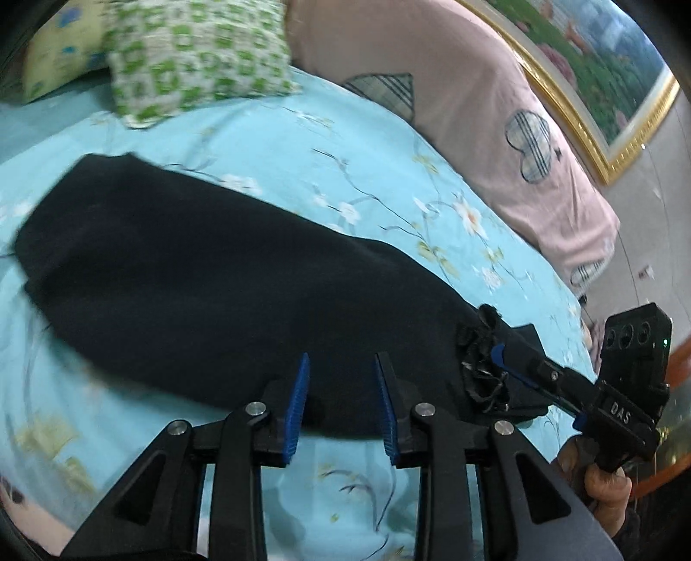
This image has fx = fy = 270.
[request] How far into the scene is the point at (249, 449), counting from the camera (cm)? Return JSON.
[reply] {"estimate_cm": 5.8}
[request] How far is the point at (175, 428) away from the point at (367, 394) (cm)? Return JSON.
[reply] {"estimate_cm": 13.9}
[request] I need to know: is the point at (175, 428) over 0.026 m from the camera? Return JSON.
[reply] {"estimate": true}
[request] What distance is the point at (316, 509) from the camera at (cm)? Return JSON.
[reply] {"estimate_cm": 12.0}
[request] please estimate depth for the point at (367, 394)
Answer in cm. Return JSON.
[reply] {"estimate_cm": 17.8}
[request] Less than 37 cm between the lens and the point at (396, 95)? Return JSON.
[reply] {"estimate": false}
